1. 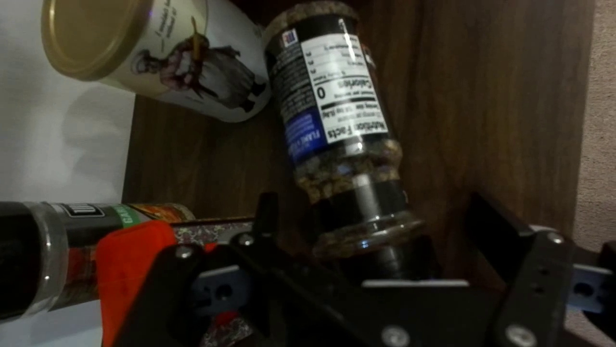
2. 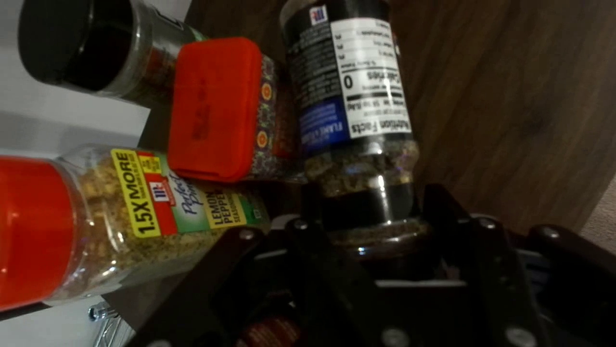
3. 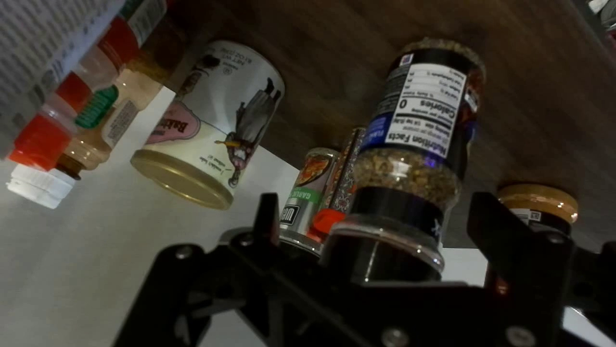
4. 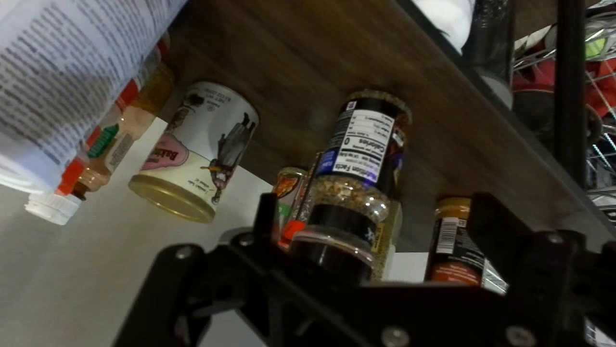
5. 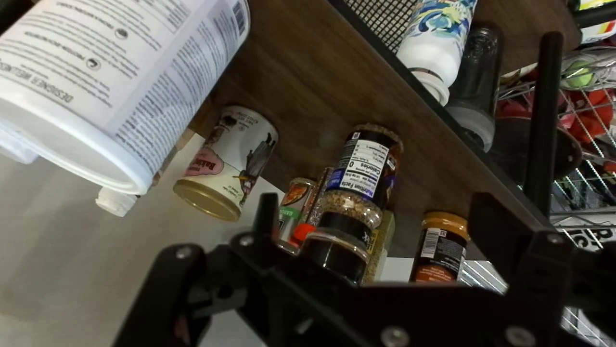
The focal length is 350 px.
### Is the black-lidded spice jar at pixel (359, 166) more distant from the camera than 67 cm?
no

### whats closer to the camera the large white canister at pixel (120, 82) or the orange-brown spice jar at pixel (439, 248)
the large white canister

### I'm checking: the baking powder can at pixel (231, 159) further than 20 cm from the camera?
yes

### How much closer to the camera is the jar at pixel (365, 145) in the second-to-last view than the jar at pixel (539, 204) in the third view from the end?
3.5 cm

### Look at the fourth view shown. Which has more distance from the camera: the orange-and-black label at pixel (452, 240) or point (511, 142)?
the orange-and-black label at pixel (452, 240)

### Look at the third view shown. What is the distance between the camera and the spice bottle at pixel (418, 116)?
16.3 cm

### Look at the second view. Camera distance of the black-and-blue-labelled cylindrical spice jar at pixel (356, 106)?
13.6 cm

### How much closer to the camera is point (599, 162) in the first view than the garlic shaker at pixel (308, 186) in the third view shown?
16.7 cm

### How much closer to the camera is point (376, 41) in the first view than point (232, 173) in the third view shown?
3.3 cm

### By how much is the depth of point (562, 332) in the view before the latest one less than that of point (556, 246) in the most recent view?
4.2 cm

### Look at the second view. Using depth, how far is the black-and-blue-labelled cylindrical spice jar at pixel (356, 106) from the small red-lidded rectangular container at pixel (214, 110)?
6.6 cm

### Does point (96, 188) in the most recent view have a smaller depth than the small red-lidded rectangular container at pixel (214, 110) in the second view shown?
no

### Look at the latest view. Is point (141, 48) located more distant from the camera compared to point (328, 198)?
no

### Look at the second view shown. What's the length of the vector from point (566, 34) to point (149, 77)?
20.6 cm

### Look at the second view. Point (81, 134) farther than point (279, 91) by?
19.0 cm

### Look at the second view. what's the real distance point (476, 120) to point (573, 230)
6.9 cm

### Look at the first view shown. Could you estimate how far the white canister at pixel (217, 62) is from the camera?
17.3 cm

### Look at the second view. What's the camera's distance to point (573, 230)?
16.6 cm

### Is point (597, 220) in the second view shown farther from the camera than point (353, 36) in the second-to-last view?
no

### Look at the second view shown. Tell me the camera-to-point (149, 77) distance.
18.0 cm

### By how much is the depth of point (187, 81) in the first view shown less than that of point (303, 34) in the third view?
4.7 cm

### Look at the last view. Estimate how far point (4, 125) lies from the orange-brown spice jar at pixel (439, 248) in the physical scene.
36.0 cm

